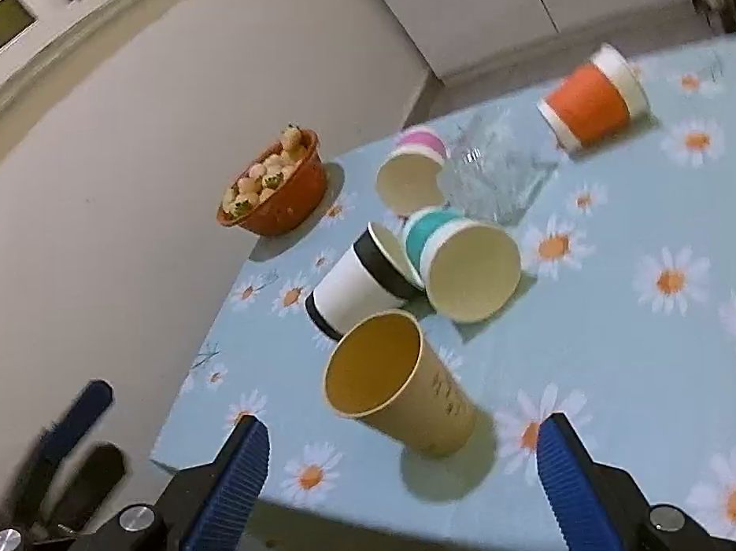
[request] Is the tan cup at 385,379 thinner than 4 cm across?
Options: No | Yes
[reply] No
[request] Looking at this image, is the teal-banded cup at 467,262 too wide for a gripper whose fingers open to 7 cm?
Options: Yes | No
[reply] Yes
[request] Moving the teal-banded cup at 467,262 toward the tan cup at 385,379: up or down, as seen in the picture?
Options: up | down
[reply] down
